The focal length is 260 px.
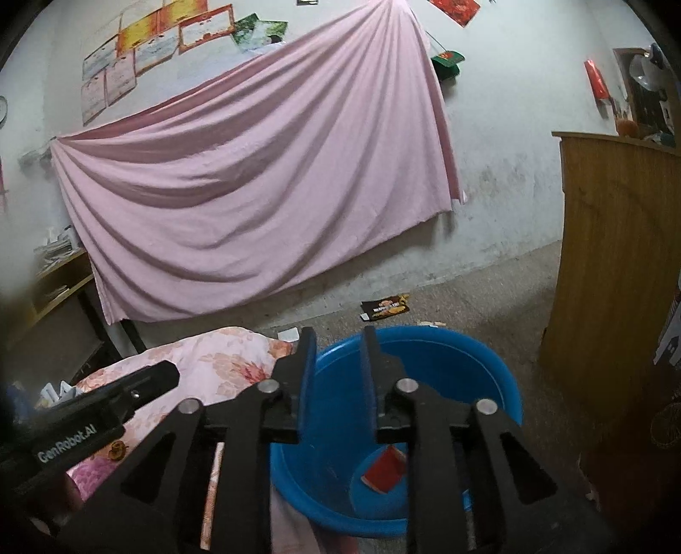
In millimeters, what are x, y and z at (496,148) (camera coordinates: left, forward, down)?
(-831, 1050, -628)

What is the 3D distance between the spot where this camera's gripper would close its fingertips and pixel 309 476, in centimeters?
23.1

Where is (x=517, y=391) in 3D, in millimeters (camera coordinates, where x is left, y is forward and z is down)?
(-177, 189, 117)

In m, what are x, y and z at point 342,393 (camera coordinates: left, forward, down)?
(-0.010, 0.337, 0.170)

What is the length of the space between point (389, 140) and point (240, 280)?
82.6 centimetres

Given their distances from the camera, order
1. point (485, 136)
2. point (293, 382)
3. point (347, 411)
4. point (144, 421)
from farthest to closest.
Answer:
point (485, 136) > point (347, 411) > point (144, 421) > point (293, 382)

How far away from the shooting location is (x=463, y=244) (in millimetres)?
1224

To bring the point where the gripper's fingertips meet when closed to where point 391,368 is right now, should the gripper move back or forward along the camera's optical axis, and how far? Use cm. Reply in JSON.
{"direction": "back", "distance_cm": 4.4}

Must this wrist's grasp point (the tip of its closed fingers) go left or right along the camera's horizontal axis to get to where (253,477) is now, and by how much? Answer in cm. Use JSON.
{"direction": "left", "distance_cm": 1.8}

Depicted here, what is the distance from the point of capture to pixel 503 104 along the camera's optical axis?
959mm

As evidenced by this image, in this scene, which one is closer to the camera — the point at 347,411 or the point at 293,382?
the point at 293,382

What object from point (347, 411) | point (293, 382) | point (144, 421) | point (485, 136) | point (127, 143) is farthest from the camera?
point (485, 136)

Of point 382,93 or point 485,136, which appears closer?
point 382,93

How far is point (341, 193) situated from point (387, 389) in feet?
3.16

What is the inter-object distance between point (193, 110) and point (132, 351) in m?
1.37

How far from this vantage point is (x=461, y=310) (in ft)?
3.41

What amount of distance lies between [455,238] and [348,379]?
1.09m

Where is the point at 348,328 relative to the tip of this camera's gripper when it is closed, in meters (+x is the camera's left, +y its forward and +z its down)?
(-0.056, 1.000, 0.213)

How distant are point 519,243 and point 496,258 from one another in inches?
8.12

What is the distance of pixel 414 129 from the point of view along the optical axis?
91.9 cm

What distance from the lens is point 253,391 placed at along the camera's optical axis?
0.07 metres

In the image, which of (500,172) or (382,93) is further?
(500,172)

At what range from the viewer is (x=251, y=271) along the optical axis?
102.5 cm

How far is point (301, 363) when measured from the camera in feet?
0.28

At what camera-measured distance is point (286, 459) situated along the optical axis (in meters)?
0.21

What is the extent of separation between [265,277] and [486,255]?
3.744 feet

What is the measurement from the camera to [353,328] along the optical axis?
3.655 feet
